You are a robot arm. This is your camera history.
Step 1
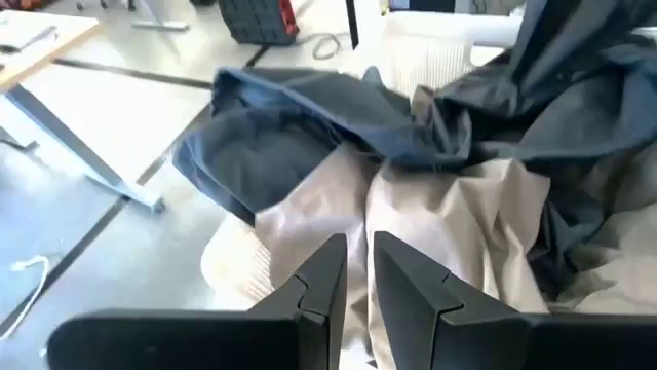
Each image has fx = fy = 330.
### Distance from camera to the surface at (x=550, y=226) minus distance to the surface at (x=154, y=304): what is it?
-115.9 cm

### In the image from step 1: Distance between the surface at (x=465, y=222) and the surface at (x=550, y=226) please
8.5 cm

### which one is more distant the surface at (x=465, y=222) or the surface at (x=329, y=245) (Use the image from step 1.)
the surface at (x=465, y=222)

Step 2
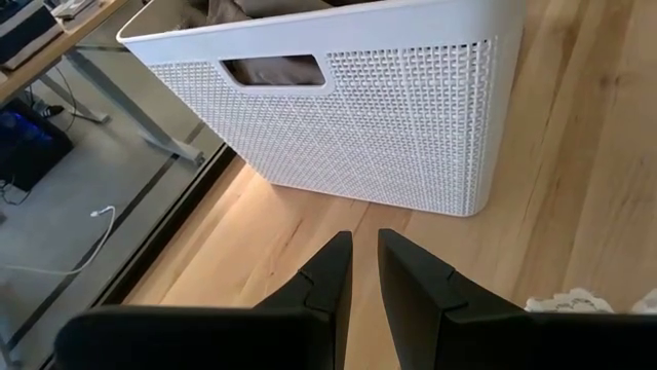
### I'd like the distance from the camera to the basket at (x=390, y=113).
22.1 cm

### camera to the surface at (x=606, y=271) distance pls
24.8 cm

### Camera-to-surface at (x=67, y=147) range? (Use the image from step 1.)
157.1 cm

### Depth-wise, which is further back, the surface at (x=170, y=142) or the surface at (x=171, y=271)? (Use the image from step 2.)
the surface at (x=170, y=142)

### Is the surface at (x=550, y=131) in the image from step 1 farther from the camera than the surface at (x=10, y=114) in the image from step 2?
no

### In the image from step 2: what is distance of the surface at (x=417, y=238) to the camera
31.4 cm

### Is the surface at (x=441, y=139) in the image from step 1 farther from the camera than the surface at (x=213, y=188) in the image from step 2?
no

